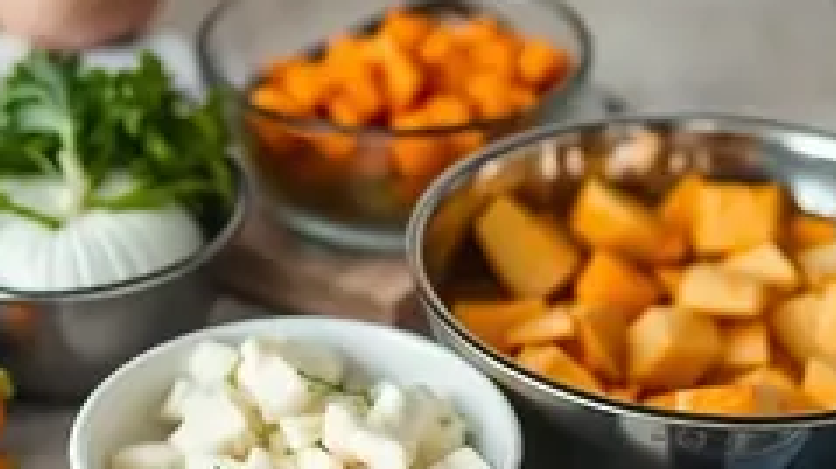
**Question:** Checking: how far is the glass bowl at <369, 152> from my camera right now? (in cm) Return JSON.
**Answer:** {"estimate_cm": 114.6}

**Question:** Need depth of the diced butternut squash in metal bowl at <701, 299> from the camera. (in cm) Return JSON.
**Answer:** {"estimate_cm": 107.0}

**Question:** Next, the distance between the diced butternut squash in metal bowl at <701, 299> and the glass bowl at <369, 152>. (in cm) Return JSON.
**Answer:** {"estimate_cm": 13.8}

